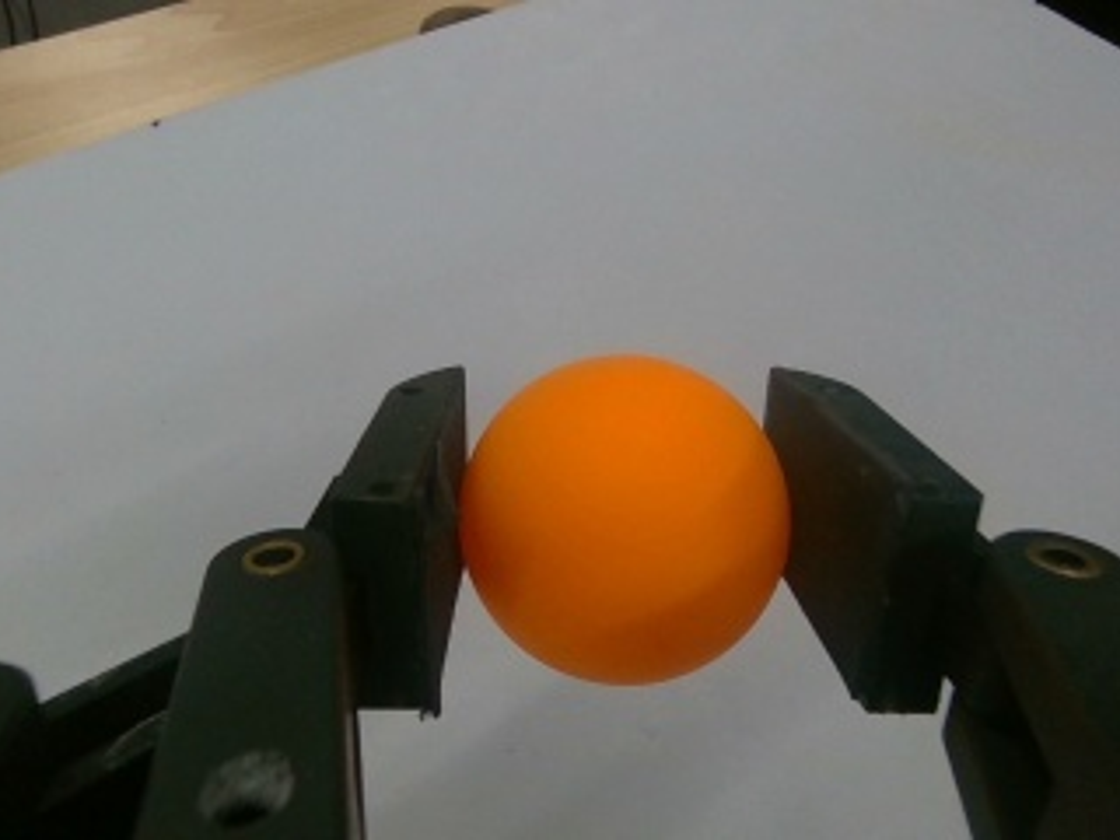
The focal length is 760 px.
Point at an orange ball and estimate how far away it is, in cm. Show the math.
Location: (624, 484)
Endpoints: (463, 521), (789, 521)
Size in the image = 789 - 463 = 326 px
Real size ≈ 4.0 cm
Distance = focal length · real size / size in the image = 760 · 4.0 / 326 = 9.3 cm
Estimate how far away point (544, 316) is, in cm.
23.5
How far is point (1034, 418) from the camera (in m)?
0.234
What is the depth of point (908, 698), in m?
0.080
